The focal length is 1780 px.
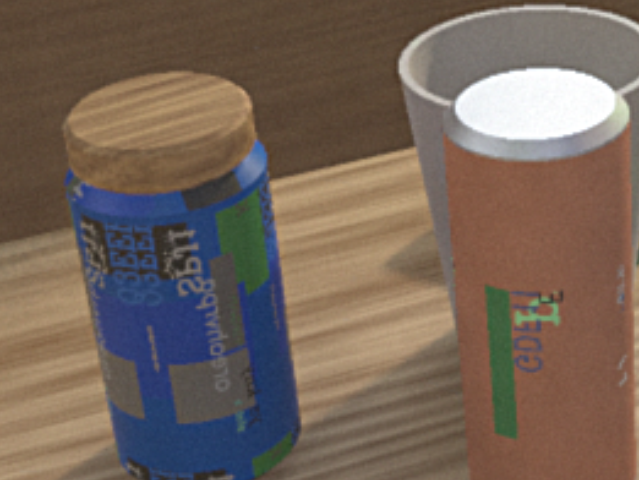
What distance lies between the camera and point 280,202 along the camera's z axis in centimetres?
74.8

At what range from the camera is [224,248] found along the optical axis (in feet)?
1.749

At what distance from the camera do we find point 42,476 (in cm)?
59.8

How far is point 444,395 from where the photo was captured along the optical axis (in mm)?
613

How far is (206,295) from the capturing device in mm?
537

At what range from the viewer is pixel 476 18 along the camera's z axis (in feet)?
2.026
